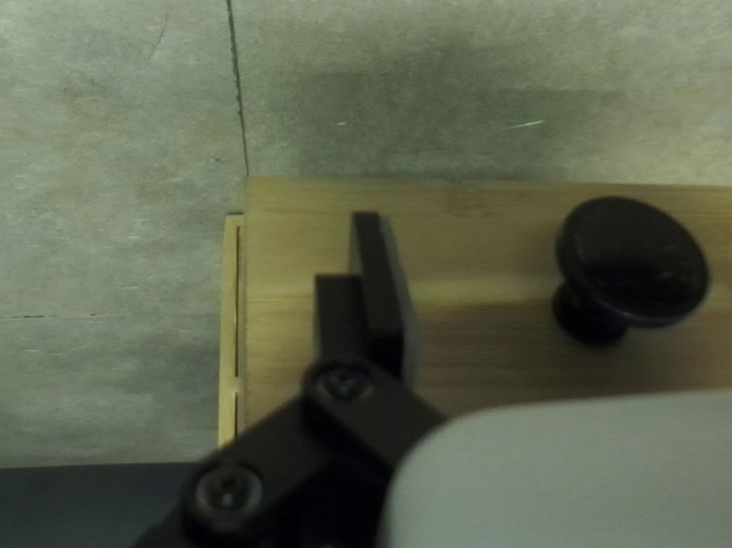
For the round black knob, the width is 29 mm.
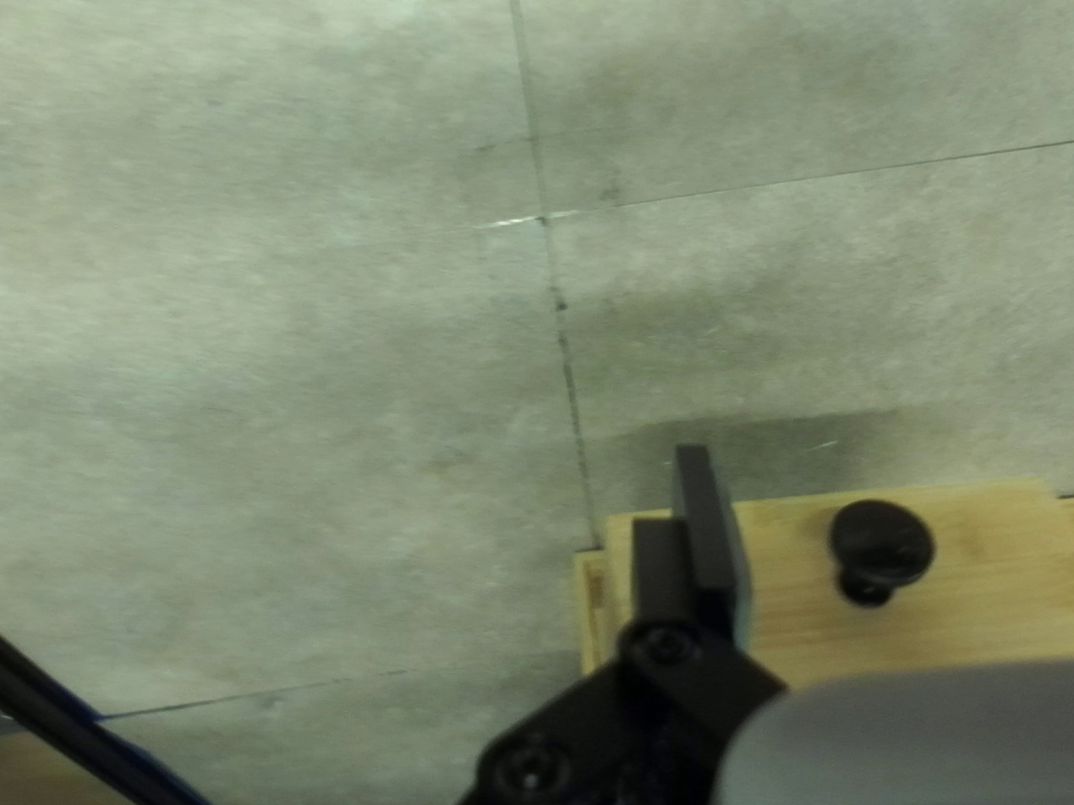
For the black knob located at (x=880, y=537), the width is 29 mm.
